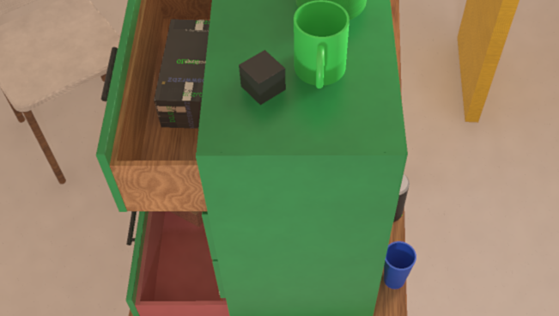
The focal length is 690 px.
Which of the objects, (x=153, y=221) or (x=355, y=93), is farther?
(x=153, y=221)

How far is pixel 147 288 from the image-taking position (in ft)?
4.496

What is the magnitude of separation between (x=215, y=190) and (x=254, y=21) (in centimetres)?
27.0

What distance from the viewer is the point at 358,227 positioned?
1.041 meters

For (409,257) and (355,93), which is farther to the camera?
(409,257)

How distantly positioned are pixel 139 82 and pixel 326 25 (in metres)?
0.312

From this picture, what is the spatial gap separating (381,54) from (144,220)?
25.07 inches

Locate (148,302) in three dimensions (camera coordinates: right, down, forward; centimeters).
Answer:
(-24.9, 27.4, 130.5)

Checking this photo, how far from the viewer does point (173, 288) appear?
144.6 centimetres

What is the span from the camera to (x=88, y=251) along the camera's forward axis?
250.0cm

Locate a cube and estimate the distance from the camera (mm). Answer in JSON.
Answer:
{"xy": [262, 76], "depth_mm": 916}

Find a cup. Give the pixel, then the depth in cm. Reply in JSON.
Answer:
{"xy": [398, 259], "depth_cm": 142.8}

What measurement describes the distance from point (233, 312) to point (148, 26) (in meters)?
0.551

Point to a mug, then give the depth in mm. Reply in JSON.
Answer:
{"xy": [320, 48], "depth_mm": 896}

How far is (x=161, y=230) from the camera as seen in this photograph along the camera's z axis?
4.985ft

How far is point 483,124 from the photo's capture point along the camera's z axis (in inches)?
110.30

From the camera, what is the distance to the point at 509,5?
2301mm

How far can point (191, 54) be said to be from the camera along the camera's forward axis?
111.8 centimetres

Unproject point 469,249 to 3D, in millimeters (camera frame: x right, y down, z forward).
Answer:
(690, 332, 2461)
